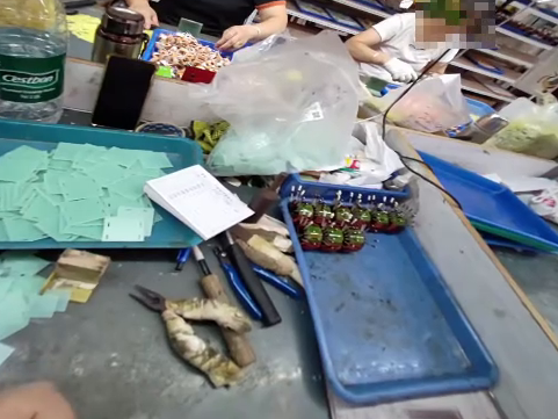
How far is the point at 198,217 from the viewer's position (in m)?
0.483

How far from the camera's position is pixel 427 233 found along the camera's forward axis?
692mm

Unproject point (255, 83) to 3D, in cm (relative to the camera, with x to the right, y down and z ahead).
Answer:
(-3.6, -25.4, 51.9)

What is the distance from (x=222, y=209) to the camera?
519mm

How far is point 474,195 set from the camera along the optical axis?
909 millimetres

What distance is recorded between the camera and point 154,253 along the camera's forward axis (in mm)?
502

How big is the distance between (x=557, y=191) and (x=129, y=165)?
1046mm

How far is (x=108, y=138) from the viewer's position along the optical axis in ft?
1.805

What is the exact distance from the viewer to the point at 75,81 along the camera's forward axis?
21.40 inches

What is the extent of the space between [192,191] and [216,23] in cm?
95.7

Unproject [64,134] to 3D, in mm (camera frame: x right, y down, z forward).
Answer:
(-334, -150, 530)

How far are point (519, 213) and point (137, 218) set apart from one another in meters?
0.846

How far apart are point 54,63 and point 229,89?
0.806 ft

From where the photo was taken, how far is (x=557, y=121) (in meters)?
0.960

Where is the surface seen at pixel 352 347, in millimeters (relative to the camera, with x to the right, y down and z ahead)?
(87, 213, 539)

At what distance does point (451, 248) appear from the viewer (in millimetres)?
650
